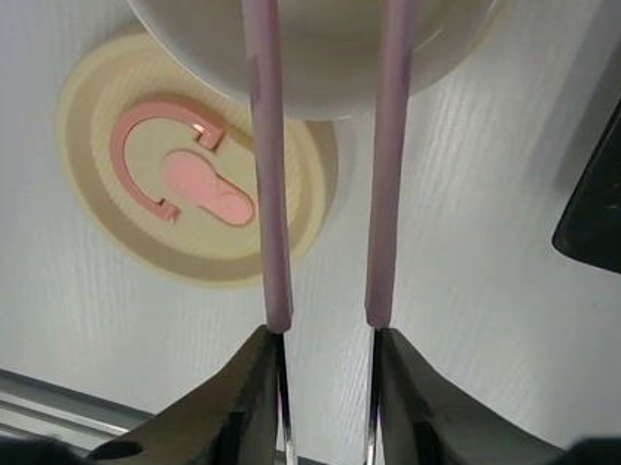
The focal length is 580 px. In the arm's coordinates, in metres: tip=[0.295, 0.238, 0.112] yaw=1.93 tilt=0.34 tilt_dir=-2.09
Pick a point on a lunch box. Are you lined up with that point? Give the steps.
Lunch box: at (100, 122)
Going straight down, the gripper lands at: (389, 164)
Error right in the image: about -0.114 m
Error up in the image: about 0.015 m
Image right, in the arm's axes = (cos(yaw), sin(yaw)) = (cos(1.93), sin(1.93)) = (-0.352, 0.936)
Image up, in the arm's axes = (-sin(yaw), cos(yaw)) = (-0.936, -0.352)
Move = error right * image right + error up * image up = -0.114 * (-0.352, 0.936) + 0.015 * (-0.936, -0.352) = (0.026, -0.112) m
New position = tip + move = (0.295, 0.238) + (0.026, -0.112) = (0.321, 0.126) m
Length of the move = sqrt(0.026^2 + (-0.112)^2) = 0.115 m
Lined up (within 0.02 m)? 0.115 >= 0.02, so no
